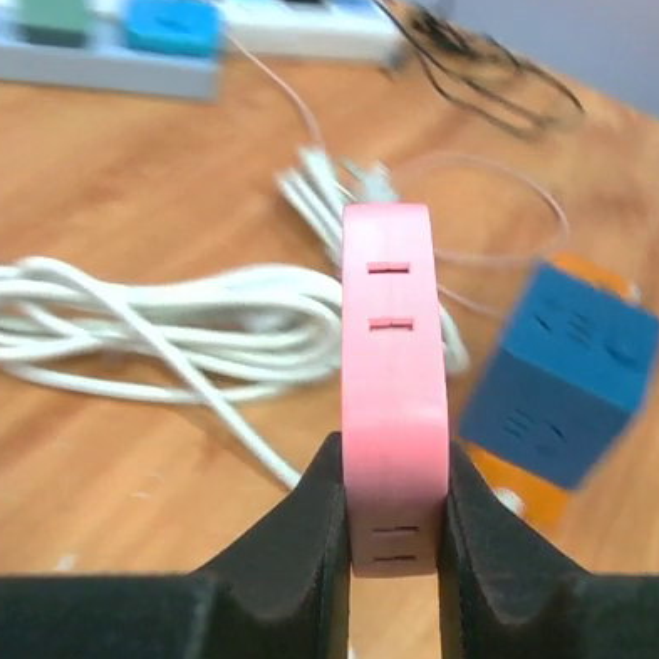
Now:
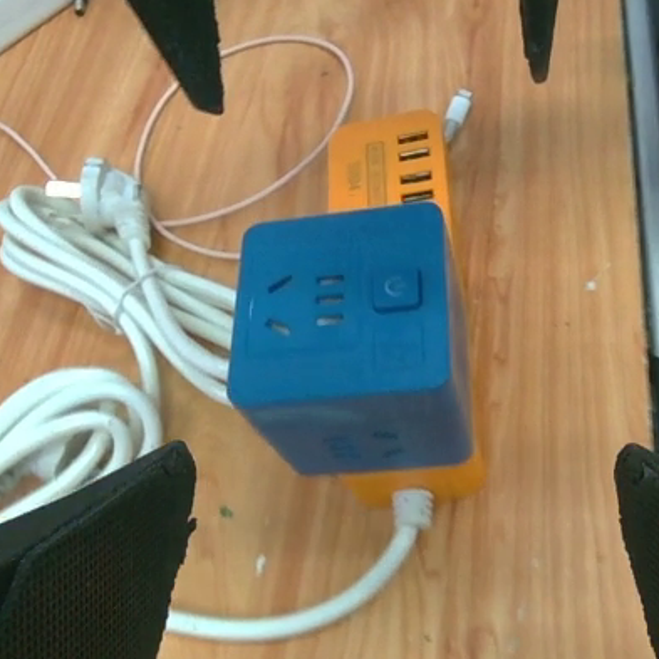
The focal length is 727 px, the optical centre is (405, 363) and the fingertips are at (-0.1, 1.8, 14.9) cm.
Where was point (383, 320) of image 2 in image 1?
[608, 359]
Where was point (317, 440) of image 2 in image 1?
[510, 406]
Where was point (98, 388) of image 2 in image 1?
[338, 298]
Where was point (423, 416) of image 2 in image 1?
[598, 429]
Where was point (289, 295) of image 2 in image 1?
[553, 311]
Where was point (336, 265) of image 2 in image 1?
[589, 313]
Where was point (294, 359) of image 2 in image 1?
[546, 347]
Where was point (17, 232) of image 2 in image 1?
[317, 173]
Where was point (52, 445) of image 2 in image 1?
[283, 312]
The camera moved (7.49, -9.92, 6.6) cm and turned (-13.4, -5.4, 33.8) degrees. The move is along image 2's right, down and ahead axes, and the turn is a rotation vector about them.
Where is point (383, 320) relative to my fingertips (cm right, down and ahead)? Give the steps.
Same point in image 1: (608, 359)
Lens distortion: small
With the camera's turn undone = (608, 359) rotated by (13.4, 5.4, -33.8) degrees = (601, 49)
Shift in y = 49 − 320 = -271 px
Pixels from centre = 49 − 363 = -314 px
Depth = (focal length × move down − pixels from centre × move ahead) ÷ shift = (727 × (-9.92) − (-314) × 6.6) ÷ (-271) = (-7211.84 − (-2072.4)) ÷ (-271) = -5139.44 ÷ (-271) = 19.0 cm
Right of the camera = (x − centre x) × depth ÷ focal length = (383 − 405) × 19.0 ÷ 727 = -0.6 cm
Down from the camera = (y − centre y) × depth ÷ focal length = (320 − 363) × 19.0 ÷ 727 = -1.1 cm
From the fingertips = (right, down, depth) − fingertips = (-0.6, -1.1, 19.0) − (-0.1, 1.8, 14.9) = (-0.5, -2.9, 4.1) cm
Between the fingers? no
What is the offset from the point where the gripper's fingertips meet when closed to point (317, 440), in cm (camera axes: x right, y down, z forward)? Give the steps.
Same point in image 1: (510, 406)
Lens distortion: small
With the camera's turn undone = (510, 406) rotated by (13.4, 5.4, -33.8) degrees = (537, 154)
Shift in y = 154 − 440 = -286 px
Pixels from centre = 154 − 363 = -209 px
Depth = (focal length × move down − pixels from centre × move ahead) ÷ shift = (727 × (-9.92) − (-209) × 6.6) ÷ (-286) = (-7211.84 − (-1379.4)) ÷ (-286) = -5832.44 ÷ (-286) = 20.4 cm
Right of the camera = (x − centre x) × depth ÷ focal length = (317 − 405) × 20.4 ÷ 727 = -2.5 cm
Down from the camera = (y − centre y) × depth ÷ focal length = (440 − 363) × 20.4 ÷ 727 = 2.2 cm
From the fingertips = (right, down, depth) − fingertips = (-2.5, 2.2, 20.4) − (-0.1, 1.8, 14.9) = (-2.4, 0.4, 5.5) cm
Between the fingers? no
